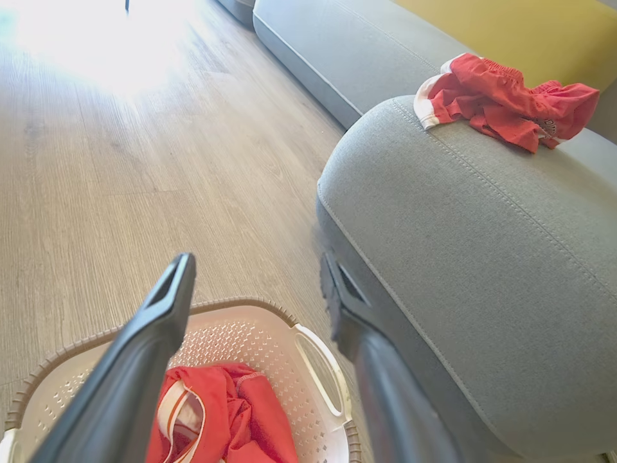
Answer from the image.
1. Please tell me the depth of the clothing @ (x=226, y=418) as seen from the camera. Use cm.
~34.4 centimetres
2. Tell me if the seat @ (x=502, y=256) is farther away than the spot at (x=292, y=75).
nope
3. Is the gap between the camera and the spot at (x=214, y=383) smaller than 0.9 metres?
yep
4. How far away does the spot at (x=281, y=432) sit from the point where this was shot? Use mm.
~370 millimetres
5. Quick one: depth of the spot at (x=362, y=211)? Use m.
~0.567 metres
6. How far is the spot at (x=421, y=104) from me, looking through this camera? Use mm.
~498 millimetres
